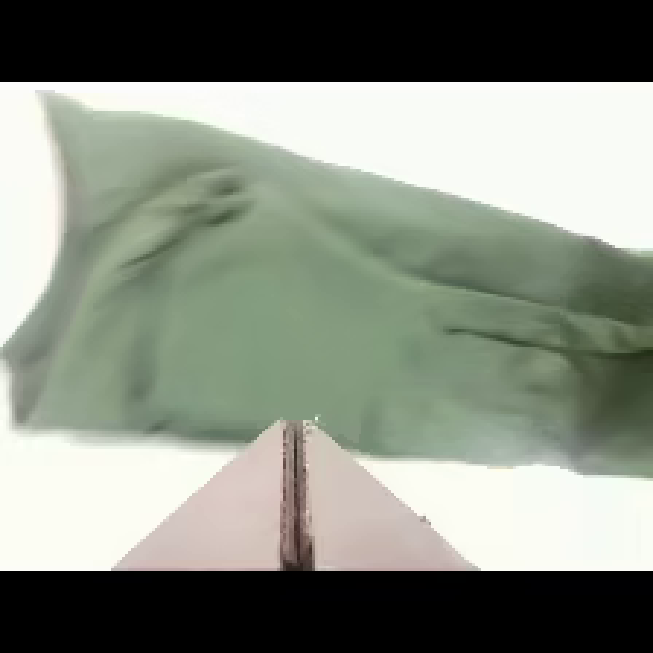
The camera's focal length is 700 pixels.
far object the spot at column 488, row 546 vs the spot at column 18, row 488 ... the spot at column 488, row 546
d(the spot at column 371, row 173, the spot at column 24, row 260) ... 8.0 inches
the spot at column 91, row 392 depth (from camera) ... 14.4 inches
